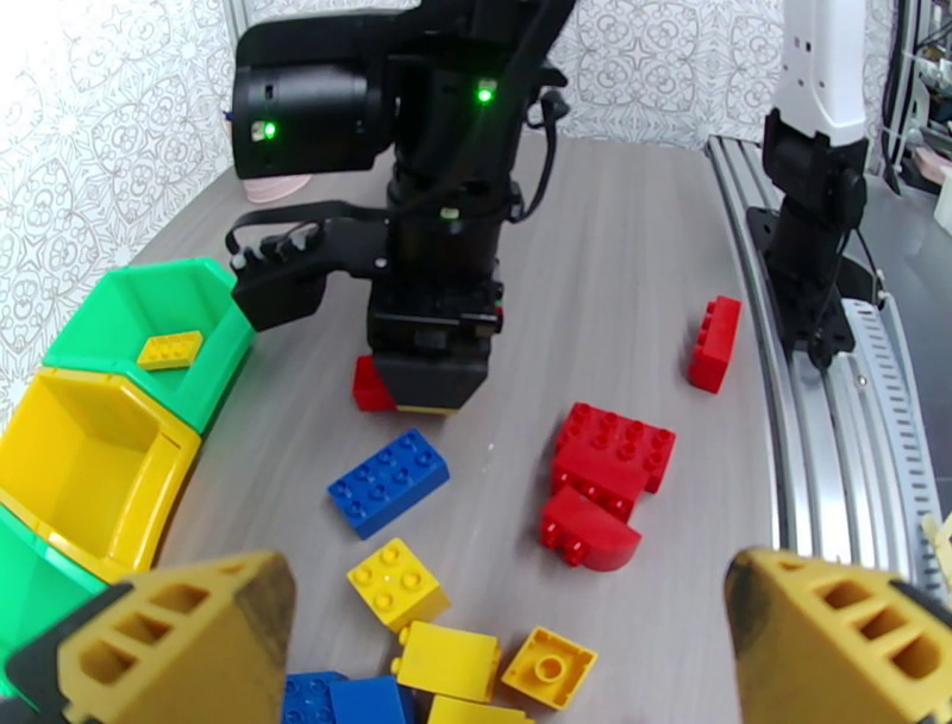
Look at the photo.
Moving the blue lego at pixel (305, 690) the least distance sideways to touch a side border, which border, left or right, would it touch?
A) right B) left
Answer: B)
Measuring in pixels up from the bottom edge of the photo, is the blue brick at pixel (381, 488) at a greater height than the blue lego at pixel (305, 690)?
A) no B) yes
Answer: B)
If y increases upward from the bottom of the image, is the y of the blue brick at pixel (381, 488) minus the y of the blue lego at pixel (305, 690) negative or positive?
A) negative B) positive
Answer: B)
Pulling the green plastic bin at pixel (141, 303) to centre it in the picture: is the trailing edge its right or left side?
A) left B) right
Answer: A)
